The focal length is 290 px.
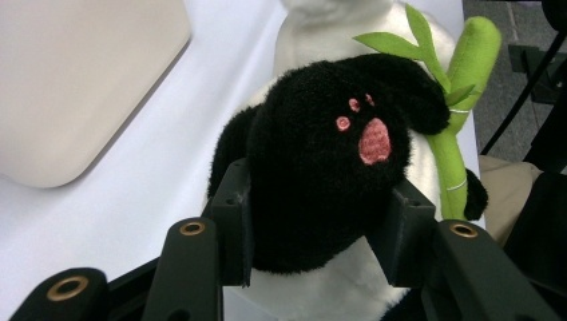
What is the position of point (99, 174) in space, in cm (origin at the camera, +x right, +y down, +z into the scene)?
(-16.9, 1.3, 26.6)

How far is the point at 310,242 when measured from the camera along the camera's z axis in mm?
91

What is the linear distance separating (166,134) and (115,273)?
0.426ft

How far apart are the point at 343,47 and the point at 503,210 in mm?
304

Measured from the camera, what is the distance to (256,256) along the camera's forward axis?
3.99 inches

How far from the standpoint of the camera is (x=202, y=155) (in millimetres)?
267

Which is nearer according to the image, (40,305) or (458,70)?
(40,305)

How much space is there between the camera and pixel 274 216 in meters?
0.090

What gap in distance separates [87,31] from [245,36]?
174 mm

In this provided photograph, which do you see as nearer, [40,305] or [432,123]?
[40,305]

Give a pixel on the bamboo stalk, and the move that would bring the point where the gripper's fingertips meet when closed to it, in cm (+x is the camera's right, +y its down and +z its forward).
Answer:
(462, 114), offset (6.2, -2.6, 0.3)

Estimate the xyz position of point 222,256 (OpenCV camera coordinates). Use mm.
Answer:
(-15, 24, 71)

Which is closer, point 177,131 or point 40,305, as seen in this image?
point 40,305

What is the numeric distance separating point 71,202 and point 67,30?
142 mm

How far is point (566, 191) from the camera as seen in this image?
317 millimetres

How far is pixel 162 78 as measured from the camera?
1.067 ft

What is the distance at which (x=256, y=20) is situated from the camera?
366 mm

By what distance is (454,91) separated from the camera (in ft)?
0.372
